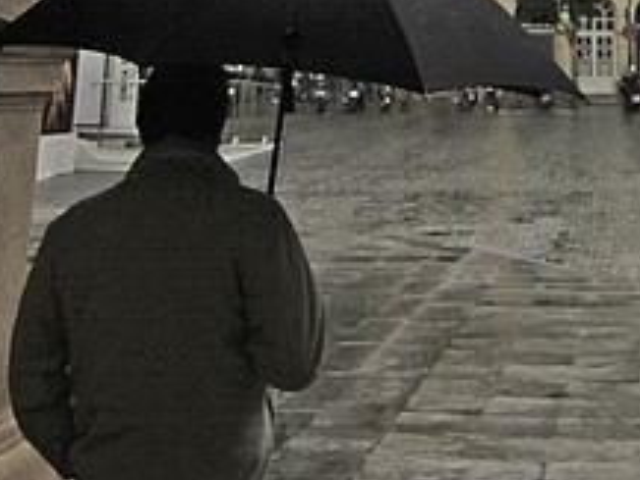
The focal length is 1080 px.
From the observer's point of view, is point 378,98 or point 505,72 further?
point 378,98

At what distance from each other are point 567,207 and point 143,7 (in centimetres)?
1293

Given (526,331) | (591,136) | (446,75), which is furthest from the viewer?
(591,136)

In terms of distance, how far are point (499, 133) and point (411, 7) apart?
26.4 metres

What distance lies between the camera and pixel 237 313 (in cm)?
178

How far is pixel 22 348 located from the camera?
186cm

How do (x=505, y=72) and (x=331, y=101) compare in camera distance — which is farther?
(x=331, y=101)

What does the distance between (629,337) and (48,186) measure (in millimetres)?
12248

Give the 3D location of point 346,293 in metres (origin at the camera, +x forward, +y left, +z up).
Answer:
(9.08, -0.24, -0.44)

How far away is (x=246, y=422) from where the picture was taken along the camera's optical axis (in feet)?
5.93

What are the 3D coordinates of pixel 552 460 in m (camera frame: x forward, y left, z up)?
(4.63, -1.02, -0.98)

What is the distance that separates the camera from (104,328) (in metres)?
1.80

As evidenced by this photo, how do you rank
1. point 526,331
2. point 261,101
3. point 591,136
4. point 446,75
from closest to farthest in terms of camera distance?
point 446,75, point 526,331, point 591,136, point 261,101

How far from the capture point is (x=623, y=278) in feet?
30.5

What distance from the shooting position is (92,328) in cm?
181

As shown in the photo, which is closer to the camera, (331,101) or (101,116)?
(101,116)

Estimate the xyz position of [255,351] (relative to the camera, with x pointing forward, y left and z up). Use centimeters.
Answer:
(178, 10, -18)

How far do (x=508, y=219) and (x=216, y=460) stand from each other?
1195 cm

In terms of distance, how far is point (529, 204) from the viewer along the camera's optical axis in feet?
48.4

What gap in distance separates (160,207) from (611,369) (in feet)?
16.0

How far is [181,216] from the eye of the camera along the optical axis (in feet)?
5.88

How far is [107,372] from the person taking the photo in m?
1.80

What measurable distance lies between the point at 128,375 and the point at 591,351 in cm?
531
